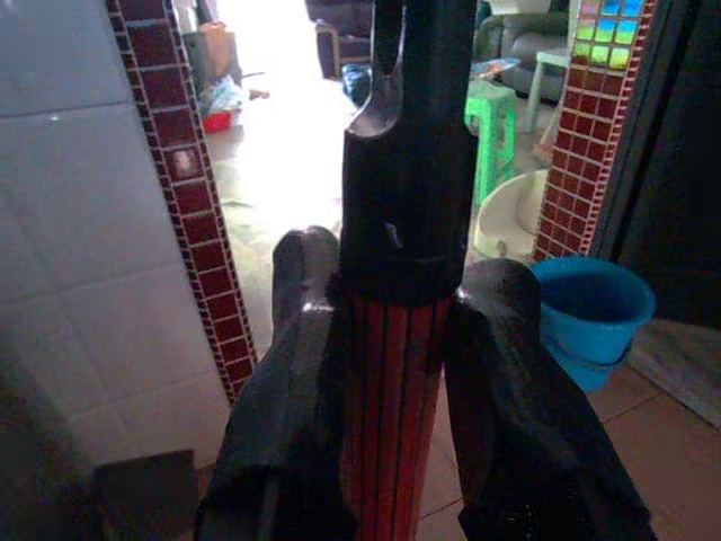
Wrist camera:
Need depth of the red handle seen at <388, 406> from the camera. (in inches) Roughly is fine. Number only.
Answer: 4
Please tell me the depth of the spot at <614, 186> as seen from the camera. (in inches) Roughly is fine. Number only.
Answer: 44
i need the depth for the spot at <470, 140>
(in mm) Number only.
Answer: 68
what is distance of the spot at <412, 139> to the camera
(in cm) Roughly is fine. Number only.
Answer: 7
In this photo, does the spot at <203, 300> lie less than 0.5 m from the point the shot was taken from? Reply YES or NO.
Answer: NO
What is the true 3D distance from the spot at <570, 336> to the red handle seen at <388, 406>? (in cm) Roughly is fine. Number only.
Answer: 97
